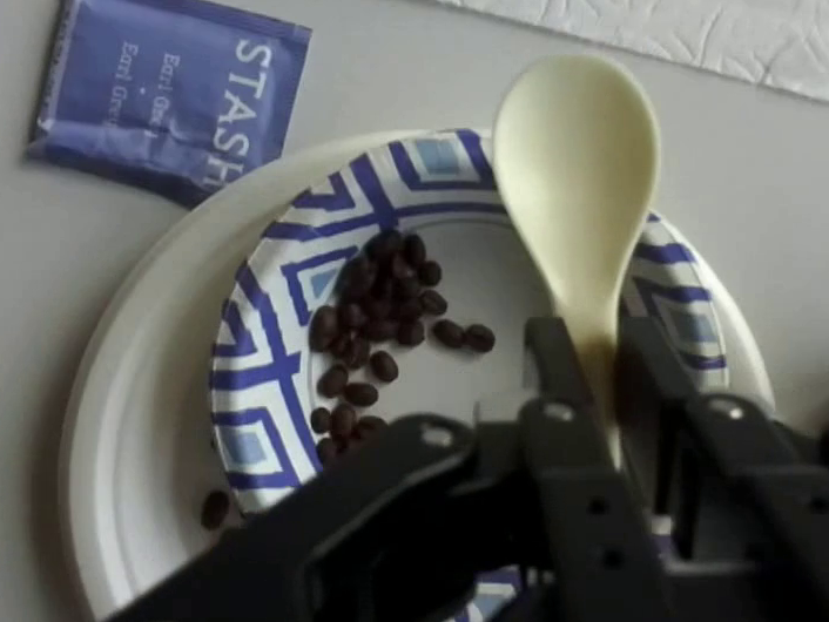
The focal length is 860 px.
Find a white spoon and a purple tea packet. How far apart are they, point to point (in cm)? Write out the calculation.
White spoon: pixel (573, 127), depth ≈ 18.6 cm
Purple tea packet: pixel (172, 83), depth ≈ 27.0 cm
Offset across the image ≈ 11.6 cm
Depth offset = 27.0 - 18.6 = 8.4 cm
Straight-line distance = √(offset across the image² + depth offset²) = √(11.6² + 8.4²) = 14.3 cm
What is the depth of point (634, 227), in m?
0.18
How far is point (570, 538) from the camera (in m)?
0.09
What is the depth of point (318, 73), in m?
0.27
